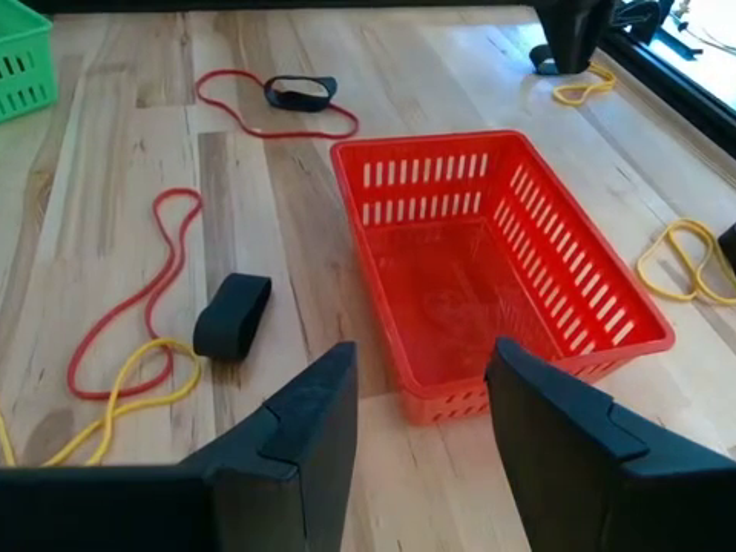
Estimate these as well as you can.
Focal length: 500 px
Question: Is the strip of image to the left of the red basket at pixel <489, 261> wider than the strip to its right?
Answer: yes

Question: Suppose the red basket at pixel <489, 261> gets flicked horizontally so it crosses the whole picture before leaving. Does it go left or right?
Answer: left

